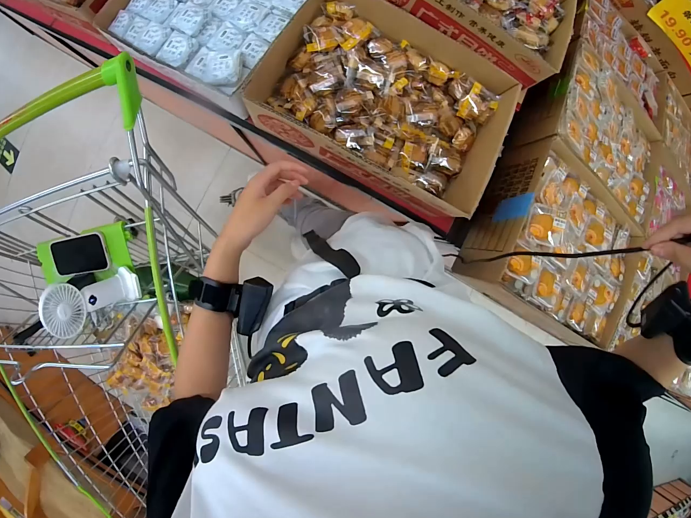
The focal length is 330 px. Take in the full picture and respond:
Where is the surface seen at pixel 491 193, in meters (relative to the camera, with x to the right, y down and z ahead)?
(0.294, -0.127, 0.611)

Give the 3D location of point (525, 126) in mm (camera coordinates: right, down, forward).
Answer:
(384, -274, 586)

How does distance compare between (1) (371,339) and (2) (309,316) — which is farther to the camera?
(2) (309,316)

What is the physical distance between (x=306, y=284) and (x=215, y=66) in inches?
14.96

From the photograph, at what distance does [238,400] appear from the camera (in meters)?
0.225

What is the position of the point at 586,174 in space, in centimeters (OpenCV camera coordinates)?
(47.0, -15.4, 50.2)

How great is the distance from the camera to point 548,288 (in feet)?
1.630

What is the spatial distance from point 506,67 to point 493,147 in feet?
0.484

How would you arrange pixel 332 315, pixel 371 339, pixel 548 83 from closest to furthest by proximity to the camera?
pixel 371 339 < pixel 332 315 < pixel 548 83

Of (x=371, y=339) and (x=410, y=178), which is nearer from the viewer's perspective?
(x=371, y=339)

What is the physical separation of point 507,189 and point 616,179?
0.982 ft

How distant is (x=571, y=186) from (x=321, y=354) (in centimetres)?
56.2

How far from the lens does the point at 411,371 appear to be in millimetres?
184

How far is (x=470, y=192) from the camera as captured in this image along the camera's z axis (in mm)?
501

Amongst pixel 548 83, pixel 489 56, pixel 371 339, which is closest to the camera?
pixel 371 339

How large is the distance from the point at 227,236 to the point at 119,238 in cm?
30.5

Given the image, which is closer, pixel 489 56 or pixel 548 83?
pixel 489 56

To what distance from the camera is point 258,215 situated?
372 millimetres

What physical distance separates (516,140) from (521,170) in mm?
128

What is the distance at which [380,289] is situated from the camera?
0.948ft

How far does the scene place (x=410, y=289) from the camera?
0.287 m

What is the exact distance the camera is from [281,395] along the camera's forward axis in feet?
0.712

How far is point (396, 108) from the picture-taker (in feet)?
1.734
